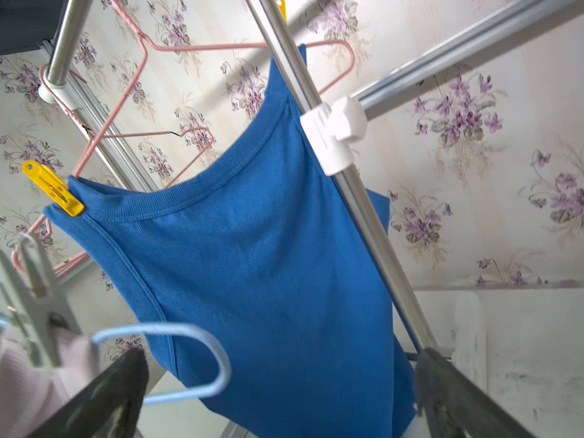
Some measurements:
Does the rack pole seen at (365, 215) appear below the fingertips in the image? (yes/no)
No.
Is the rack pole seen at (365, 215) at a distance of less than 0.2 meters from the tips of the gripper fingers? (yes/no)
yes
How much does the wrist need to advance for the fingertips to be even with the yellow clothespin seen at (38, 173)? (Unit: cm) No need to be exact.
16 centimeters from the fingertips.
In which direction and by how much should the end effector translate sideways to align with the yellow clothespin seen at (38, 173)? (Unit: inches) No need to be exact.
I'd say 8 inches left.
